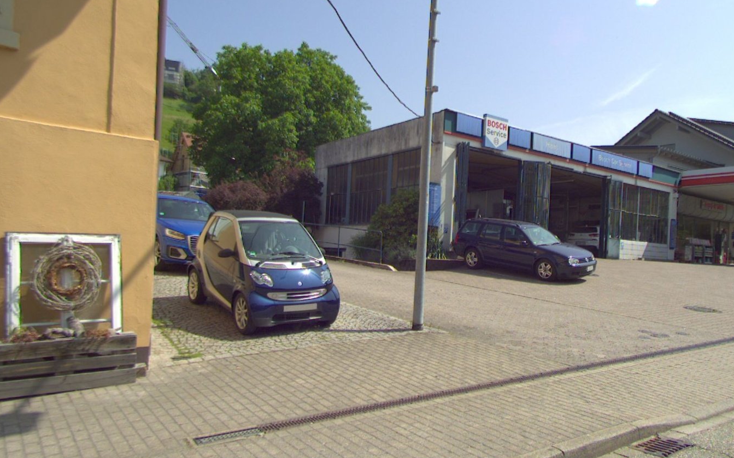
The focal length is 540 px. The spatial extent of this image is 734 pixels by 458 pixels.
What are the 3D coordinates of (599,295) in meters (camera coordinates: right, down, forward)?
(5.43, 1.49, 12.37)

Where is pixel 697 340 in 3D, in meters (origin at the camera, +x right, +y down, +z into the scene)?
(5.21, 1.69, 8.26)

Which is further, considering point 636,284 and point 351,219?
point 351,219

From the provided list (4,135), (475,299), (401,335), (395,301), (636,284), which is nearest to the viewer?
(4,135)

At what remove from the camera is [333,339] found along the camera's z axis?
24.0 feet

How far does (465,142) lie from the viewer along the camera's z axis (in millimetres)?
19157

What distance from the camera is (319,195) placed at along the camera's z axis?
89.6 ft

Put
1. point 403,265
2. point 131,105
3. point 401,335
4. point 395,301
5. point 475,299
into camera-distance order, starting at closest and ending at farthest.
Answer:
1. point 131,105
2. point 401,335
3. point 395,301
4. point 475,299
5. point 403,265

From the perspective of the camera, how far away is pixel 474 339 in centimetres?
747

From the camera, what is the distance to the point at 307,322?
318 inches

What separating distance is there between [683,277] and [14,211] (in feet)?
59.5

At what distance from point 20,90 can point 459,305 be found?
298 inches

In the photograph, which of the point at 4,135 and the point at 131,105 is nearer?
the point at 4,135

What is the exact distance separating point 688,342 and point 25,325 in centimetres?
861

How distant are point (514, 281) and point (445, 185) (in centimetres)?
642

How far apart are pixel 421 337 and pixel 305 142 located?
47.9 metres

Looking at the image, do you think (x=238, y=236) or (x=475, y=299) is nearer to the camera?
(x=238, y=236)

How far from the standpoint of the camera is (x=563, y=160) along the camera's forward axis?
23333 millimetres

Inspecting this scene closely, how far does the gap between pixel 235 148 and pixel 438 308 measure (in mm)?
44781

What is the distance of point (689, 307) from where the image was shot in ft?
37.4

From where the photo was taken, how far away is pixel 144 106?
231 inches

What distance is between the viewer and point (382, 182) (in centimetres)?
2290

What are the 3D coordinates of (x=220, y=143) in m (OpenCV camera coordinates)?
(-13.93, -7.86, 53.08)
